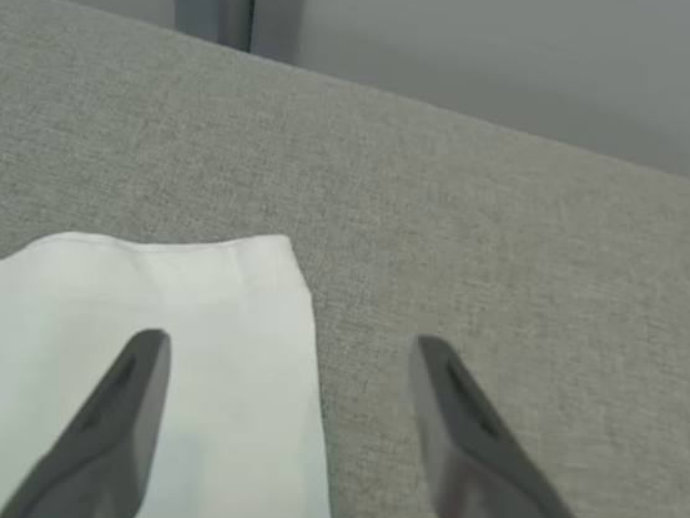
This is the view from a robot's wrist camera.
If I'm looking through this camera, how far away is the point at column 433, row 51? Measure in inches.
20.8 inches.

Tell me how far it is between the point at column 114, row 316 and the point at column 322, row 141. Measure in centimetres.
Looks like 9.6 centimetres.

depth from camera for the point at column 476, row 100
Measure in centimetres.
The depth is 56.1 centimetres.

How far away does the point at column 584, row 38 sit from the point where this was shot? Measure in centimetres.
It's roughly 48.5 centimetres from the lens.

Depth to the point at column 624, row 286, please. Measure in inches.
The camera is 8.3 inches from the point at column 624, row 286.

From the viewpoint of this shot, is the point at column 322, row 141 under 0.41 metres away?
Yes

